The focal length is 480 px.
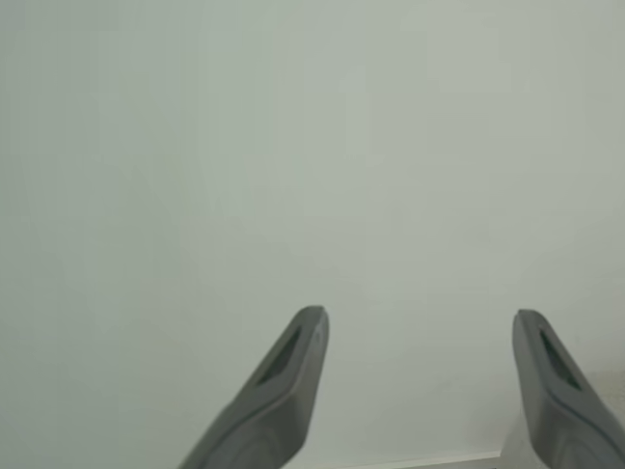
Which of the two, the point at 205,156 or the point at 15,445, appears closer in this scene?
the point at 205,156

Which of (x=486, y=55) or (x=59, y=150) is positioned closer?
(x=486, y=55)

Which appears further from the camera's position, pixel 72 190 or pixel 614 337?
pixel 72 190

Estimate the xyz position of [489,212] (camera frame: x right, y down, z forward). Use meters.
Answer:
(0.230, -0.031, 0.598)

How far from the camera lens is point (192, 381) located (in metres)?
0.759

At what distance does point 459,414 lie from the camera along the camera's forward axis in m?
0.677

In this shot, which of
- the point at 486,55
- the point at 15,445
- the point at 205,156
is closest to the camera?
the point at 486,55

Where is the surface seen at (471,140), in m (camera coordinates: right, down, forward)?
(0.197, -0.121, 0.584)

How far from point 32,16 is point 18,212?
0.253 metres

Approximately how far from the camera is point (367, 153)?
0.620 m

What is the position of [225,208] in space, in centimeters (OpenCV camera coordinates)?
(-11.4, -3.2, 68.1)

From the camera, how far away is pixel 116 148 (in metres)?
0.696

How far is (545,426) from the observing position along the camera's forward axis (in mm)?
76

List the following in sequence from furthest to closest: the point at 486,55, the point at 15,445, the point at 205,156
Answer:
the point at 15,445
the point at 205,156
the point at 486,55

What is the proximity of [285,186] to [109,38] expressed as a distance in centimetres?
27.0

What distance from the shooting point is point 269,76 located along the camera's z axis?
629 millimetres

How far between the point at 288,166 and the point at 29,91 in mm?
340

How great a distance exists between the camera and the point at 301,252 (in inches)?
26.43

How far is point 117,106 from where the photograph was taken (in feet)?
2.241

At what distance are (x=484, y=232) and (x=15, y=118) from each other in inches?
24.76

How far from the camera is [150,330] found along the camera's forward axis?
75.1 centimetres

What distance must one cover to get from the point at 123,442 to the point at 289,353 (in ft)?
2.766

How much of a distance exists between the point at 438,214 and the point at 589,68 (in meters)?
0.257
